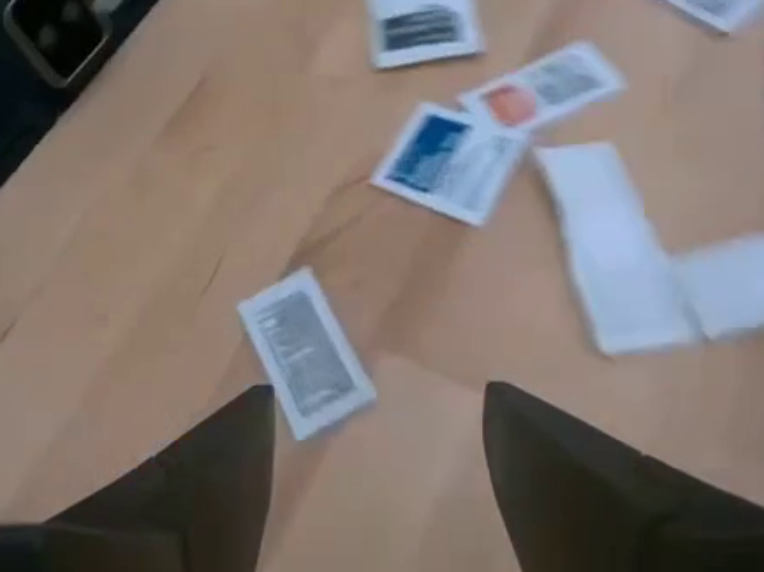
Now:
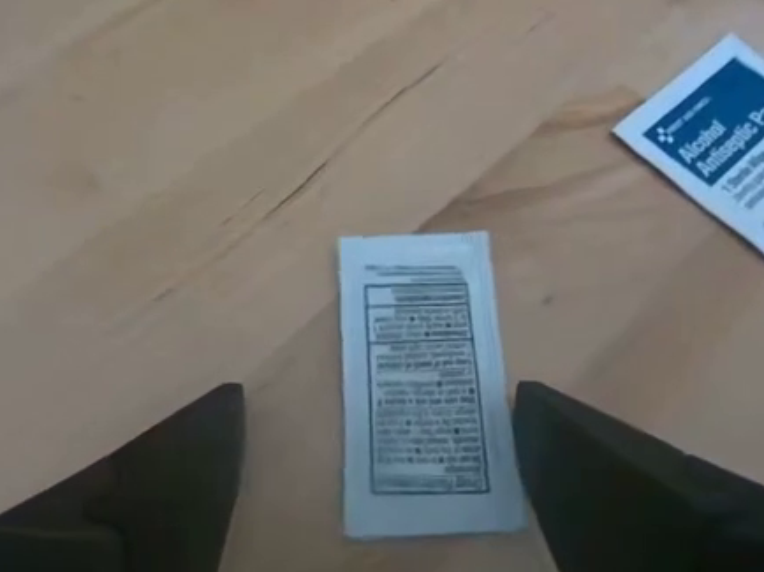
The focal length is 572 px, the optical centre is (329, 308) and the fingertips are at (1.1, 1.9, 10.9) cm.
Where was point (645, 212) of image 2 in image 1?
[396, 220]
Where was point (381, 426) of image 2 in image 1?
[294, 384]
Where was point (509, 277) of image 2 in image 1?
[329, 283]
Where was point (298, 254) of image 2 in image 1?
[217, 320]
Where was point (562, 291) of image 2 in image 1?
[360, 279]
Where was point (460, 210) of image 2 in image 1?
[298, 258]
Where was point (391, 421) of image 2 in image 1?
[298, 379]
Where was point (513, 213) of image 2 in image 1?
[325, 248]
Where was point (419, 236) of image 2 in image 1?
[278, 283]
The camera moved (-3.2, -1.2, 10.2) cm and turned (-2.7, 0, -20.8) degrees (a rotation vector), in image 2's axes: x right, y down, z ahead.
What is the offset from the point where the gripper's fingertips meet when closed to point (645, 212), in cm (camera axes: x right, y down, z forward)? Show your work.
In image 1: (396, 220)
Lens distortion: small
With the camera's turn undone = (396, 220) rotated by (2.7, 0, 20.8) degrees = (428, 223)
Parallax in x = 428 - 645 = -217 px
Pixels from centre = 428 - 329 = 99 px
Depth = (focal length * move right - pixels from centre * move ahead) / parallax = (572 * (-3.2) - 99 * 10.2) / (-217) = (-1830.4 - 1009.8) / (-217) = -2840.2 / (-217) = 13.1 cm
Right of the camera = (x - centre x) * depth / focal length = (645 - 329) * 13.1 / 572 = 7.2 cm
Down from the camera = (y - centre y) * depth / focal length = (212 - 308) * 13.1 / 572 = -2.2 cm
Offset = (right, down, depth) - fingertips = (7.2, -2.2, 13.1) - (1.1, 1.9, 10.9) = (6.1, -4.1, 2.2) cm
Between the fingers? no
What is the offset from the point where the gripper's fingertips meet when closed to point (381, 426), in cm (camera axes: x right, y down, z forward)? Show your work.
In image 1: (294, 384)
Lens distortion: small
With the camera's turn undone = (294, 384) rotated by (2.7, 0, 20.8) degrees = (274, 340)
Parallax in x = 274 - 381 = -107 px
Pixels from centre = 274 - 329 = -55 px
Depth = (focal length * move right - pixels from centre * move ahead) / parallax = (572 * (-3.2) - (-55) * 10.2) / (-107) = (-1830.4 - (-561)) / (-107) = -1269.4 / (-107) = 11.9 cm
Right of the camera = (x - centre x) * depth / focal length = (381 - 329) * 11.9 / 572 = 1.1 cm
Down from the camera = (y - centre y) * depth / focal length = (426 - 308) * 11.9 / 572 = 2.5 cm
Offset = (right, down, depth) - fingertips = (1.1, 2.5, 11.9) - (1.1, 1.9, 10.9) = (0.0, 0.6, 1.0) cm
Between the fingers? maybe
